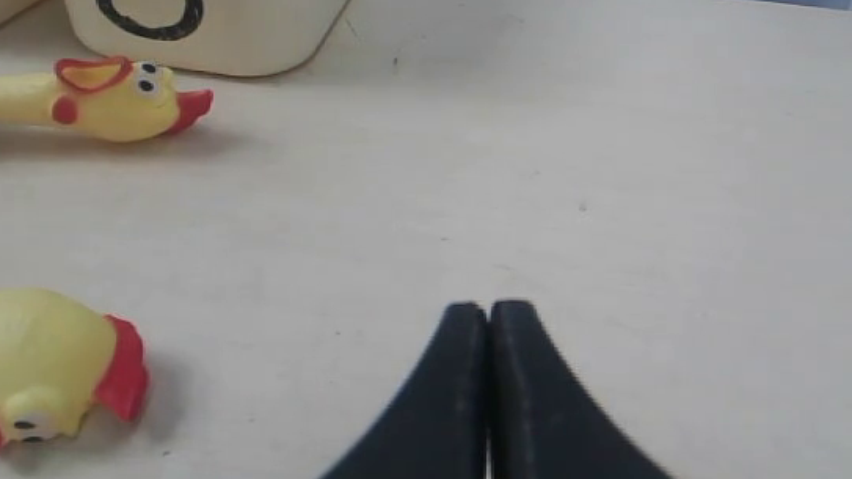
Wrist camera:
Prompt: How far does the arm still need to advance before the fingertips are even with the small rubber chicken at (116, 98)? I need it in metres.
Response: 0.280

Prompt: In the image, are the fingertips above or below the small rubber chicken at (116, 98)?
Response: below

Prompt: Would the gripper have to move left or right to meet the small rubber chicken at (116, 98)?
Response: left

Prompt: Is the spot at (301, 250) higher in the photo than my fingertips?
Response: yes

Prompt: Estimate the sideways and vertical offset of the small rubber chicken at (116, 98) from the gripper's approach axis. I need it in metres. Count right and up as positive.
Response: -0.185, -0.041

